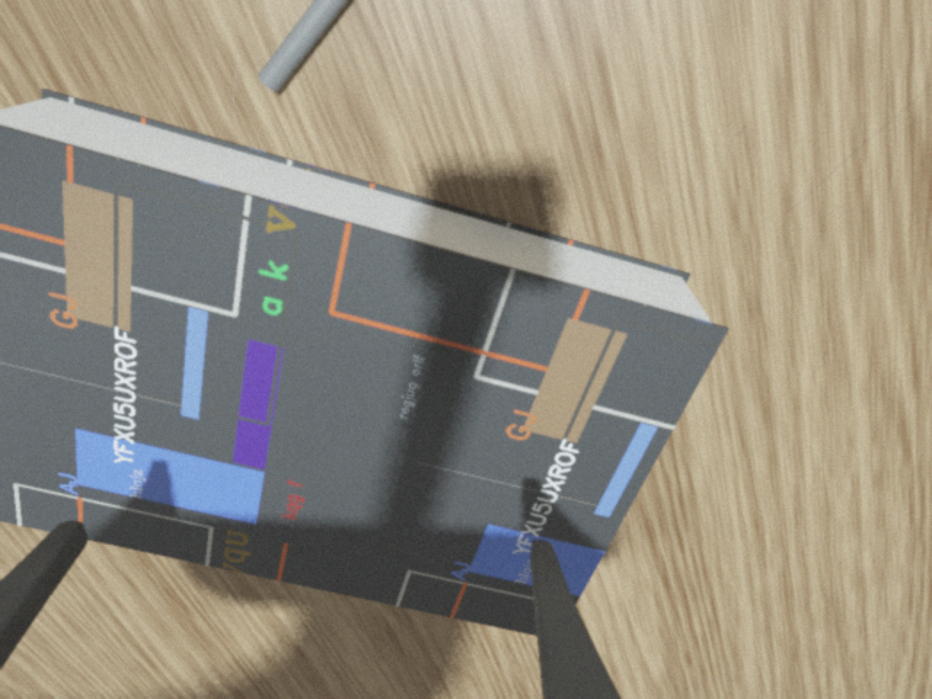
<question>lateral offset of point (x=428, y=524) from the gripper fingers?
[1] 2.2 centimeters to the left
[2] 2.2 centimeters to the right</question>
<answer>2</answer>
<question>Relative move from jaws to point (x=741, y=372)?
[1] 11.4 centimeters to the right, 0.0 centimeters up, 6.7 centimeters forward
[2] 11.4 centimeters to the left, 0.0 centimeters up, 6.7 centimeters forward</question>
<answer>1</answer>
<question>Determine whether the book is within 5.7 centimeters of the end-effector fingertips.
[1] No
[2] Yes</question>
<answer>2</answer>
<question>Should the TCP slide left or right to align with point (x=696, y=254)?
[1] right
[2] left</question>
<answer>1</answer>
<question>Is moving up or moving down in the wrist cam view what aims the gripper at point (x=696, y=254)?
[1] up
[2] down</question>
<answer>1</answer>
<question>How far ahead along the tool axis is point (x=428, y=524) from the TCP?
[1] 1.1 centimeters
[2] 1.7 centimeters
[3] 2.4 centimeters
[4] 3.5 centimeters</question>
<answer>4</answer>
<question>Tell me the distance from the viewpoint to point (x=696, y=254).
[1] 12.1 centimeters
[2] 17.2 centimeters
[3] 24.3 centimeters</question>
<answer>2</answer>
